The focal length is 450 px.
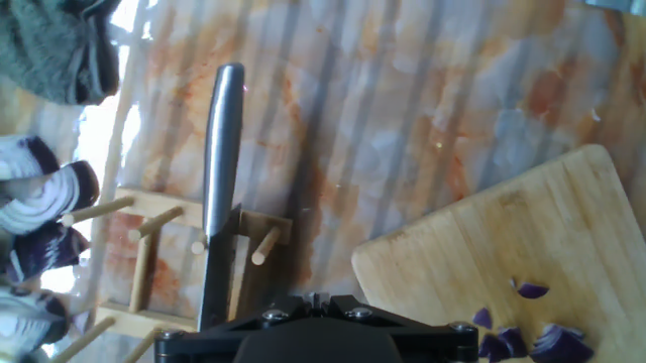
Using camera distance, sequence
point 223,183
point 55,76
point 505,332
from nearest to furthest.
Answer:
point 223,183 → point 55,76 → point 505,332

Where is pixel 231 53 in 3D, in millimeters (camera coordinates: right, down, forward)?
(-82, -107, 397)

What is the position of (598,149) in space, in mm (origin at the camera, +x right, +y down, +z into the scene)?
(226, -23, 381)

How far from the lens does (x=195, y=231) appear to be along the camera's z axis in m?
0.42

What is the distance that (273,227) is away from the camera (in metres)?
0.40

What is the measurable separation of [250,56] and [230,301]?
0.22 m

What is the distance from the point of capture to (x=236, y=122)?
12.17 inches

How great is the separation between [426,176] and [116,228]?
28.5cm

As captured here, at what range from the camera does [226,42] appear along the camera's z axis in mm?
396

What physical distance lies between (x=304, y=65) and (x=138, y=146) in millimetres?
165

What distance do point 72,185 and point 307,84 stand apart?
222 mm

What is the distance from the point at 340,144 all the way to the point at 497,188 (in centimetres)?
13.8

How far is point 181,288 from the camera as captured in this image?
1.387 feet

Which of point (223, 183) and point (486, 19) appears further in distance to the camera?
point (486, 19)

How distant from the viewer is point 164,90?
402mm

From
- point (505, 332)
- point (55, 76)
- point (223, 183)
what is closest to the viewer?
point (223, 183)

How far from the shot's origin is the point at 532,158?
40.0 cm

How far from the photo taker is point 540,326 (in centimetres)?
39.7

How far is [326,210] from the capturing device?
410 mm

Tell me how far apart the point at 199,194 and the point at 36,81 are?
0.16 metres

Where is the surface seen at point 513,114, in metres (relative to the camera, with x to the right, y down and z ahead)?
(0.162, -0.054, 0.396)

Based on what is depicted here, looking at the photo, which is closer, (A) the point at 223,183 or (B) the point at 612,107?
(A) the point at 223,183

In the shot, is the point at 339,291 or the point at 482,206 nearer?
the point at 482,206
